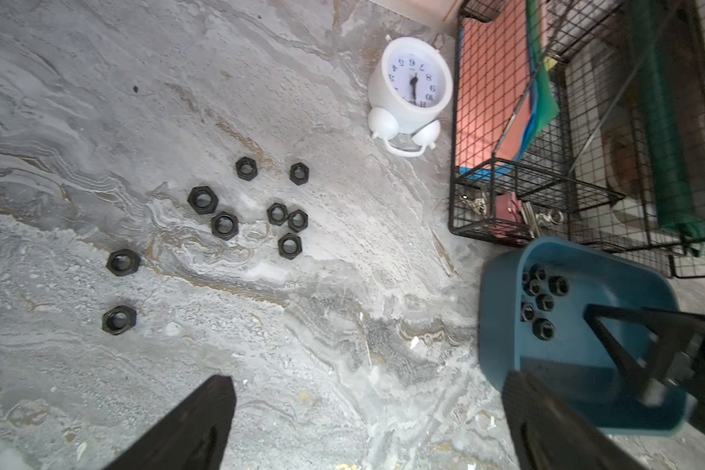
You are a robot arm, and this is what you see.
Operator: Vertically in the image, from the white clock to the teal storage box at (571, 364): up or down?
Robot: Down
Operator: For the white clock, the stationary target, which direction must the teal storage box at (571, 364) be moved horizontally in the image?
Robot: Left
Operator: Advancing 67 centimetres: do the gripper fingertips stop short of the white clock?
Robot: No
Operator: Would the fingertips stop short of being level with the teal storage box at (571, 364) if the gripper moved 7 centimetres the way it points?
Robot: Yes
